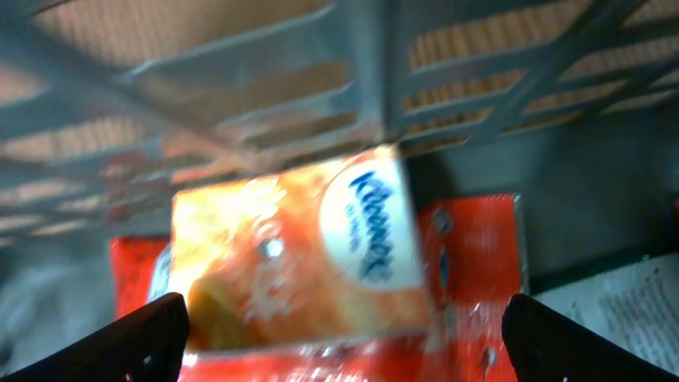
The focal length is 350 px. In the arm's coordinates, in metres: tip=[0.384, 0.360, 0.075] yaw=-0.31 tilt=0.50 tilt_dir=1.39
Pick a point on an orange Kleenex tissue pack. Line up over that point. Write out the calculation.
Orange Kleenex tissue pack: pixel (298, 272)
Going straight down, the gripper lands at: (338, 313)
Gap right in the picture ≈ -0.010 m
Gap up in the picture ≈ 0.012 m
Picture right, in the arm's axes = (cos(yaw), sin(yaw)) = (cos(-0.31), sin(-0.31)) = (0.952, -0.305)
Picture up, in the arm's axes = (-sin(yaw), cos(yaw)) = (0.305, 0.952)
Move = gap right × picture right + gap up × picture up = -0.010 × (0.952, -0.305) + 0.012 × (0.305, 0.952) = (-0.006, 0.014) m
New position = tip + move = (0.384, 0.360) + (-0.006, 0.014) = (0.378, 0.374) m
Distance to move = √((-0.006)² + 0.014²) = 0.015 m
Lined up before moving (within 0.02 m)? 0.015 < 0.02, so yes
